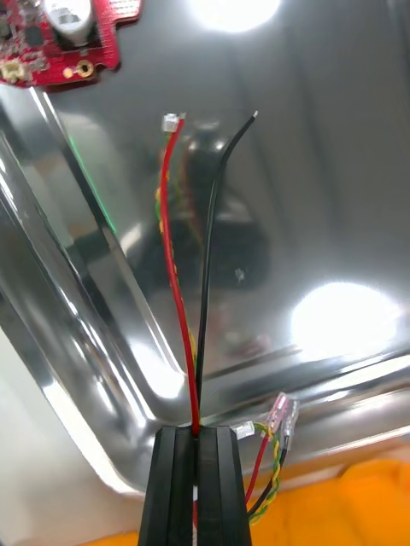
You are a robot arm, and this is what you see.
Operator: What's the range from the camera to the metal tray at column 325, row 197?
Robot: 157 mm
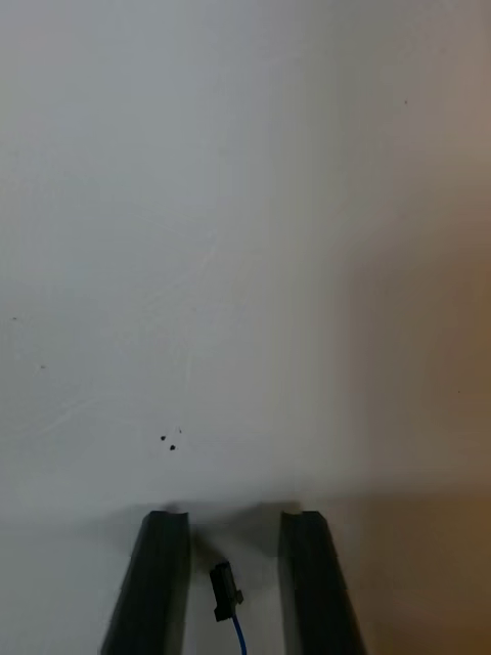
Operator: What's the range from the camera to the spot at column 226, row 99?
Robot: 90 mm
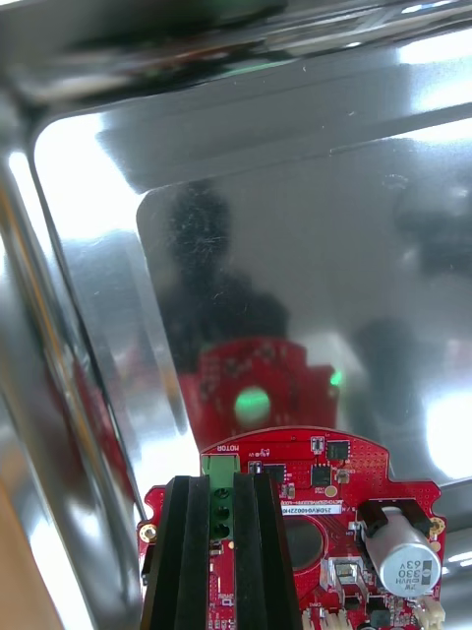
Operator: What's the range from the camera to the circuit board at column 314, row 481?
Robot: 118 mm
